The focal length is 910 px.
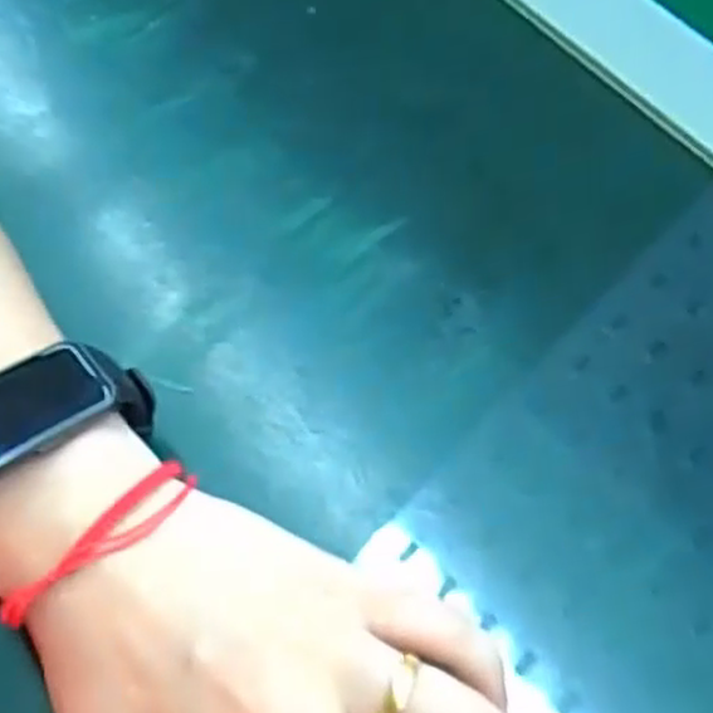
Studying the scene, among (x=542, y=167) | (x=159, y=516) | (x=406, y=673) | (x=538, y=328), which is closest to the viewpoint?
(x=406, y=673)

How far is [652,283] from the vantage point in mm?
301

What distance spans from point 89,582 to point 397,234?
157 mm

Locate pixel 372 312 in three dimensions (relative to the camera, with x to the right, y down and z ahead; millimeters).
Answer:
(5, -15, 305)

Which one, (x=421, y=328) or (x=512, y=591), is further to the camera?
(x=421, y=328)

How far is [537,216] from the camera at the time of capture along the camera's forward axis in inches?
12.85

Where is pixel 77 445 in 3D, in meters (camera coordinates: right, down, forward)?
(-0.074, 0.023, 0.240)

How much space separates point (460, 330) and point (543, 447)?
0.155 ft

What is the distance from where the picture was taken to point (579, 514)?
0.273 m

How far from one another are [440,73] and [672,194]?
10.1 cm

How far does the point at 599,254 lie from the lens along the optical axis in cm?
31.5

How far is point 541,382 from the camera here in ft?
0.953

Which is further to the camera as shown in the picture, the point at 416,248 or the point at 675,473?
the point at 416,248

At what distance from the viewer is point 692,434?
0.933 ft

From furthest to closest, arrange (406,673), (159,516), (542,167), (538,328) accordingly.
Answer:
(542,167)
(538,328)
(159,516)
(406,673)

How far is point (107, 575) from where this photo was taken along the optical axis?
0.737ft

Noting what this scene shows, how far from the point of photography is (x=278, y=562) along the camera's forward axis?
0.235m

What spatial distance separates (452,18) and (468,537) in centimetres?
21.0

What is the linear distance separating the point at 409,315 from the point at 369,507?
65 mm

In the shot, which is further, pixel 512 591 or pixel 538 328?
pixel 538 328

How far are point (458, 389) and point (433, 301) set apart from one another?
33 mm

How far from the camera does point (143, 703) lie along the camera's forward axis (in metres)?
0.213

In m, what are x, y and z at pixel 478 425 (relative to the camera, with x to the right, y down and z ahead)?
(0.038, 0.021, 0.285)
